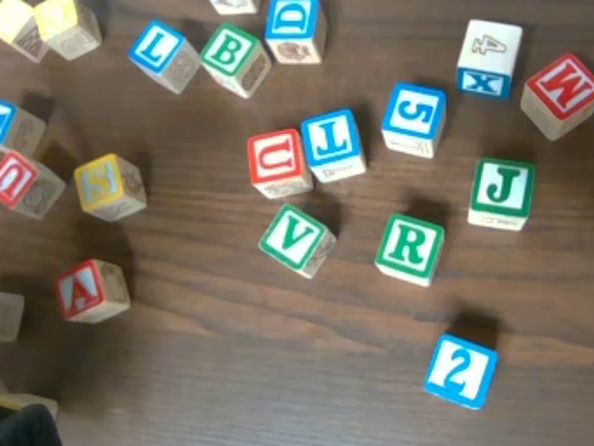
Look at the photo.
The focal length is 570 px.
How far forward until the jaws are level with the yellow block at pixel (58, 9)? The gripper's remaining advance to be level with the yellow block at pixel (58, 9) is 34.4 cm.
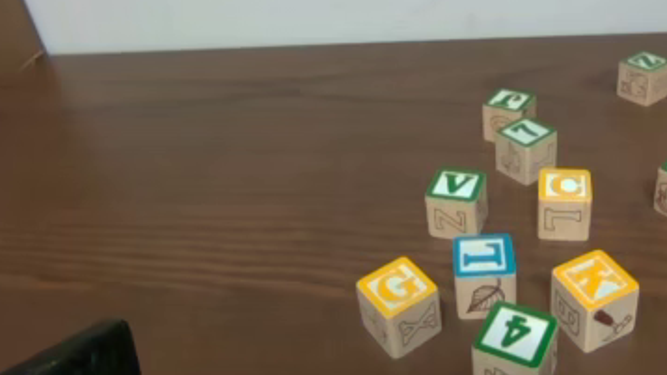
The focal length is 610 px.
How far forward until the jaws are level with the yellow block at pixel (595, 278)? The gripper's remaining advance to be level with the yellow block at pixel (595, 278) is 15.7 cm.
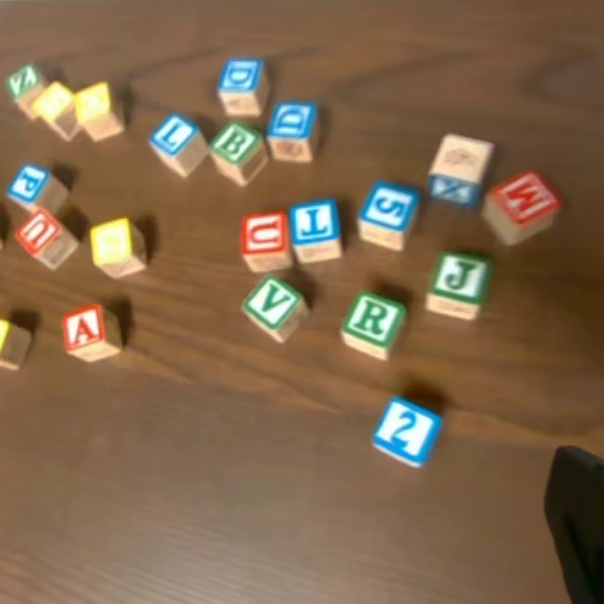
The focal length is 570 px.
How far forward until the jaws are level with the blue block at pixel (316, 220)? The gripper's remaining advance to be level with the blue block at pixel (316, 220) is 29.7 cm.
